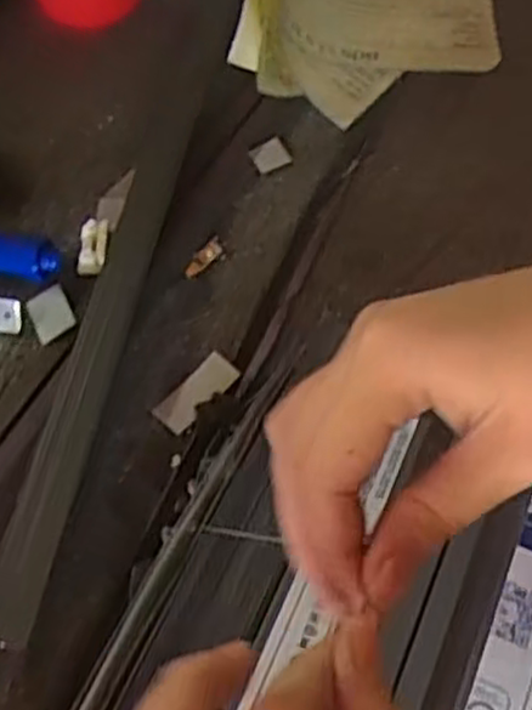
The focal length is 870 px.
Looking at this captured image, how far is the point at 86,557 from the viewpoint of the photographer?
1.109ft

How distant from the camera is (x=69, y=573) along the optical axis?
0.34 m

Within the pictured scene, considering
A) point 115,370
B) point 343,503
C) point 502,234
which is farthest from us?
point 502,234

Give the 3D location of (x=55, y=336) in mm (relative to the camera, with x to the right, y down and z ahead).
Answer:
(-88, -8, 373)

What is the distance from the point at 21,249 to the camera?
0.38 metres

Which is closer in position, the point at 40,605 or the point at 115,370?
the point at 40,605

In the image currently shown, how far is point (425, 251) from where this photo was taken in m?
0.40

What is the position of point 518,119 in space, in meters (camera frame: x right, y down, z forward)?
(0.127, -0.118, 0.422)

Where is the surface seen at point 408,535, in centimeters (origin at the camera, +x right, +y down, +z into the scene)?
(3.9, 4.9, 24.0)

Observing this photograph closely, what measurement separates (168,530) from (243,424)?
5.1 cm

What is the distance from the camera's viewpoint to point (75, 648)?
0.33 metres

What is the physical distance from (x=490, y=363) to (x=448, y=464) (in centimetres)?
3.1

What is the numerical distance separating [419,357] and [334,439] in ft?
0.11

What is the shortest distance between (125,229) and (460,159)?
6.51 inches

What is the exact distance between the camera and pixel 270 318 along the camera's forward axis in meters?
0.38

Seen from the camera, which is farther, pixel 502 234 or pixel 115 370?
pixel 502 234

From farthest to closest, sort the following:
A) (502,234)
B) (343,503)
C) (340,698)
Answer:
(502,234), (343,503), (340,698)

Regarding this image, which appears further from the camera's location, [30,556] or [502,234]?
[502,234]

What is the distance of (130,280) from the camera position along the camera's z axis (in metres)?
0.39

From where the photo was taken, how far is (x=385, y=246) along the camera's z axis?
15.87 inches

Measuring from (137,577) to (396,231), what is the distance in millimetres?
192

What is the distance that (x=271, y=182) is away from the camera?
0.41 meters

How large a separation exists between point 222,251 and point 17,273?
0.09 meters
